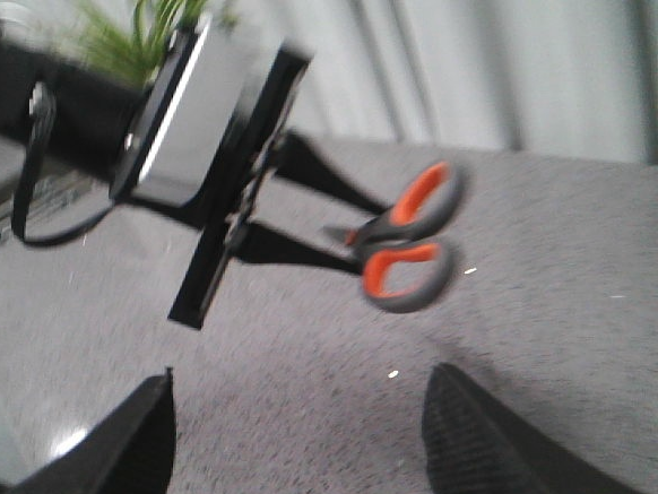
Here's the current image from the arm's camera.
Measured at the fingertips, my distance to the scissors at pixel 404,237 is 0.19 m.
